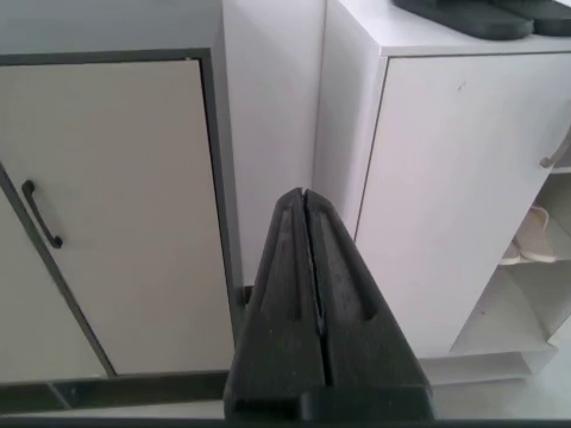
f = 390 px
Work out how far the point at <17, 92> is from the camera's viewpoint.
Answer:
approx. 395 mm
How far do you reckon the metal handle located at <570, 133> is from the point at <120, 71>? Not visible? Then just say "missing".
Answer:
approx. 526 mm
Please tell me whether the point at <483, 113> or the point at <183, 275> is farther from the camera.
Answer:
the point at <183, 275>
